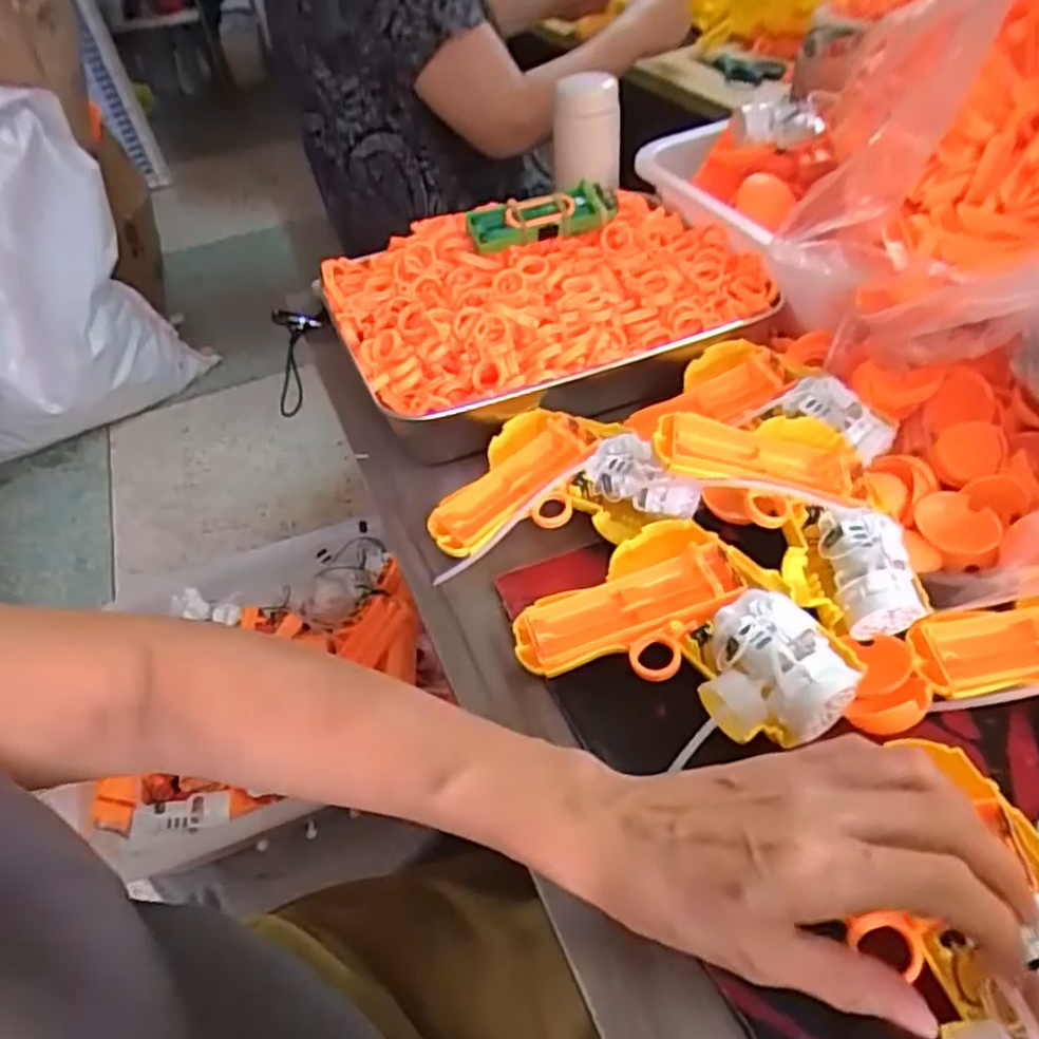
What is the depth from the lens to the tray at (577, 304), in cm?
56.5
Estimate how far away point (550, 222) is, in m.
0.555
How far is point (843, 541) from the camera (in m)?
0.387
